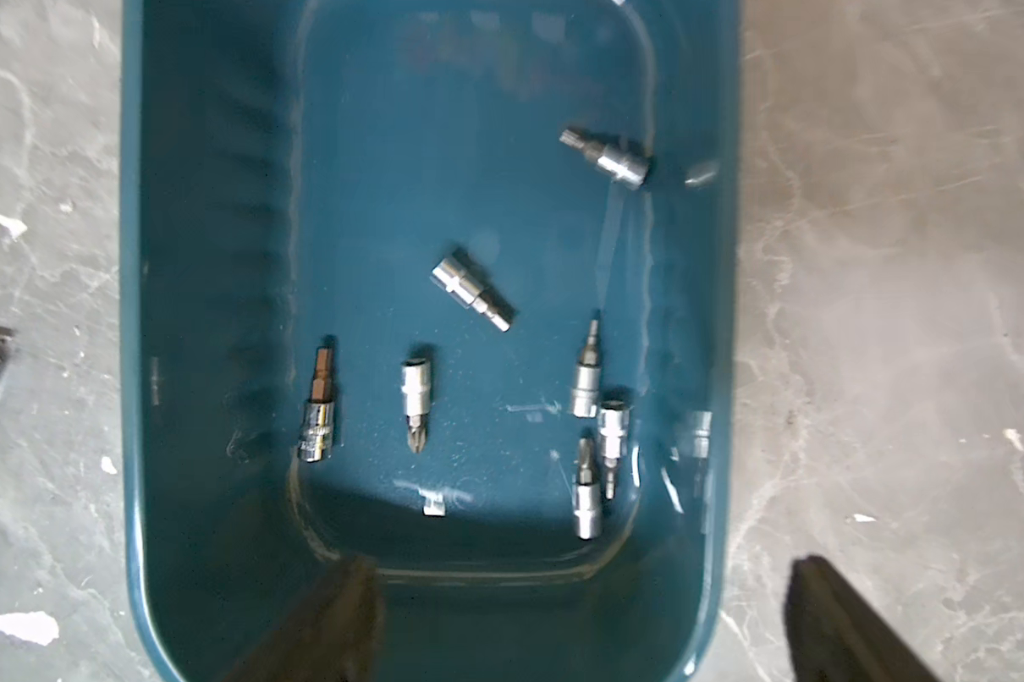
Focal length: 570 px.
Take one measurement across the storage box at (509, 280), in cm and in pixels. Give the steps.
Actual size ≈ 16.6 cm
Edges: (120, 273), (734, 285)
Apparent size = √((734 − 120)² + (285 − 273)²) = 614 px
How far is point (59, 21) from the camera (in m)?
0.21
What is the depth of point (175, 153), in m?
0.17
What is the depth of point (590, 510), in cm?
21.6
